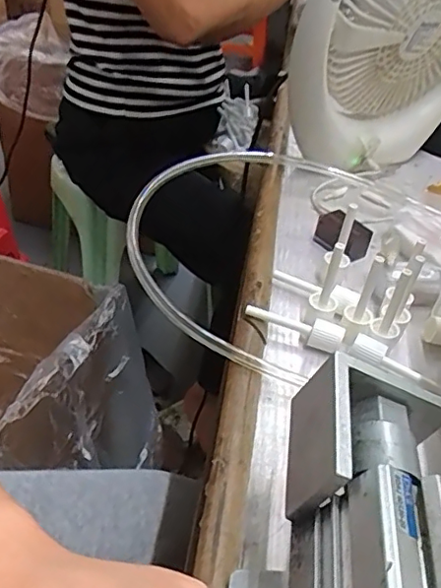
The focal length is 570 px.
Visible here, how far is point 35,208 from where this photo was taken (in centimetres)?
169.1

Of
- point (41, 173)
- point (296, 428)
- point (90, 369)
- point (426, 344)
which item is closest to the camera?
point (296, 428)

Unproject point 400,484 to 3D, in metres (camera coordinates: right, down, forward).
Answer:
(0.058, 0.062, 0.182)

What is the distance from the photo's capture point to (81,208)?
3.500 feet

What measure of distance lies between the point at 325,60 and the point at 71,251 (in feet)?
3.16

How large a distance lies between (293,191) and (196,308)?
983 mm

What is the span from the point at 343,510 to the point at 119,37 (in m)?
0.80

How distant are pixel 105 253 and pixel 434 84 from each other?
0.67 metres

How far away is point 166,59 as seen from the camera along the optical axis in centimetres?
87.0

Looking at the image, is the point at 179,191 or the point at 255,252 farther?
the point at 179,191

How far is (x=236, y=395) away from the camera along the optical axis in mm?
325

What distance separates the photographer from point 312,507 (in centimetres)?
20.1

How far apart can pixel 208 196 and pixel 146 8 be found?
0.948 feet

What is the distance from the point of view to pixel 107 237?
1.06 metres

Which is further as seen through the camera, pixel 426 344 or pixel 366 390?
pixel 426 344

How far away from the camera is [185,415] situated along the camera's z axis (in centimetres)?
108.2

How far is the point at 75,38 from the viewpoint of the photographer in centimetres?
87.3

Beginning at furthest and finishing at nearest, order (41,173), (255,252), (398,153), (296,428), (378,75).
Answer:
1. (41,173)
2. (398,153)
3. (378,75)
4. (255,252)
5. (296,428)

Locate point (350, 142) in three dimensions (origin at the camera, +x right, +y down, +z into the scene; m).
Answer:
(0.123, -0.142, 0.552)

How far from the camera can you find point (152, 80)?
889 mm

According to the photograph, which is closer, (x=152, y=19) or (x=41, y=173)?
(x=152, y=19)

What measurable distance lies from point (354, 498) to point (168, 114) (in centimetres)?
83.5

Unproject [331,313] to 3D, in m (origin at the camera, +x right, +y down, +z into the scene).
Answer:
(0.072, 0.013, 0.373)
